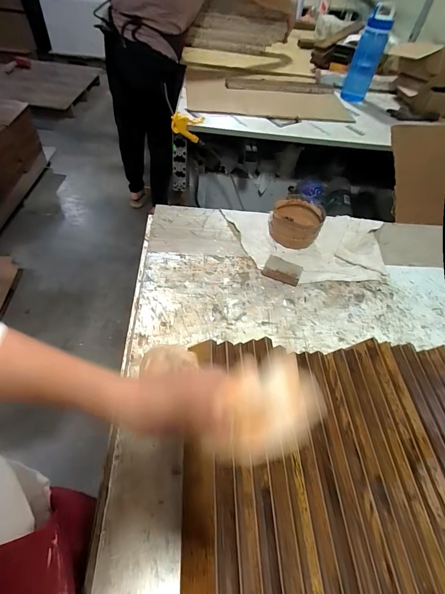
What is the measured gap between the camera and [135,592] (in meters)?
0.287

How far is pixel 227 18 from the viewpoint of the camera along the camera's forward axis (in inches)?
58.85

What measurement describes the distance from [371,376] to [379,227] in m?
0.436

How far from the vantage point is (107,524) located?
31.6 cm

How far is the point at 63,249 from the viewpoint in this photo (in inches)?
77.67

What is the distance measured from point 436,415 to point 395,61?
163.7cm

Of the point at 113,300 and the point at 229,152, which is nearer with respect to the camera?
the point at 229,152

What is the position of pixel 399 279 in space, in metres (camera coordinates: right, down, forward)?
(0.358, -0.034, 0.626)

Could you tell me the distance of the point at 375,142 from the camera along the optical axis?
3.590 feet

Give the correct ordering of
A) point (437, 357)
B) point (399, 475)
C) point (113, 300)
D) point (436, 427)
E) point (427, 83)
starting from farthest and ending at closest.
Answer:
point (113, 300) → point (427, 83) → point (437, 357) → point (436, 427) → point (399, 475)

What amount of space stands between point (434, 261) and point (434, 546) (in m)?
0.579

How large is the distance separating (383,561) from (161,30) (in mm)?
1876

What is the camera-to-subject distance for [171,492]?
0.344m

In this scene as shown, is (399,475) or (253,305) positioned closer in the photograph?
(399,475)

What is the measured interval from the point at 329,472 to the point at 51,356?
32.9cm

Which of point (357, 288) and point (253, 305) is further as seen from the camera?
point (357, 288)

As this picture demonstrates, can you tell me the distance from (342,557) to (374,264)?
509 mm

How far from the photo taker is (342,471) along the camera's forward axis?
0.345 meters

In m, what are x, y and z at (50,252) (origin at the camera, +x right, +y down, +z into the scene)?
(-1.144, -0.289, 1.958)

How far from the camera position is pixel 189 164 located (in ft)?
4.662

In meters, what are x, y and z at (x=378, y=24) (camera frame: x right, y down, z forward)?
(0.550, -0.964, 1.130)

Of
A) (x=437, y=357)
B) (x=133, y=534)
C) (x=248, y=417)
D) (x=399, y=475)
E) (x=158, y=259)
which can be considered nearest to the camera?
(x=248, y=417)

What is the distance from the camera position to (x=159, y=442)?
378 millimetres
